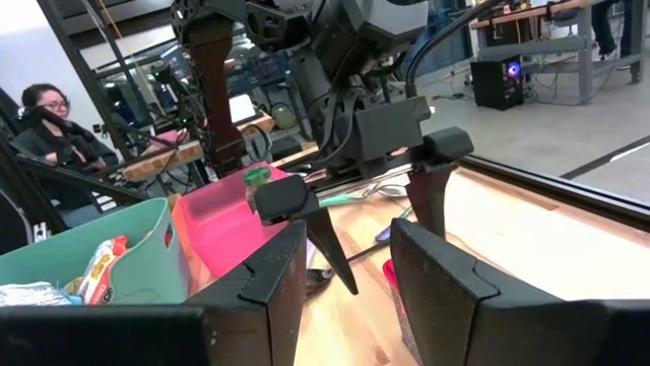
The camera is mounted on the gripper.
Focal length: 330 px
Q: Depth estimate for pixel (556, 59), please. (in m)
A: 3.09 m
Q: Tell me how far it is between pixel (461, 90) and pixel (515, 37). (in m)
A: 1.02 m
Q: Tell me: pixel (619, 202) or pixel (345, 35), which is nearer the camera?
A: pixel (345, 35)
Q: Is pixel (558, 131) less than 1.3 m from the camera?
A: no
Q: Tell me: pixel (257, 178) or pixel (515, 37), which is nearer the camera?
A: pixel (257, 178)
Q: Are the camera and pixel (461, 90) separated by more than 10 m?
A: no
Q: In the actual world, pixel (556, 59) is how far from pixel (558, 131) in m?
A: 1.05 m
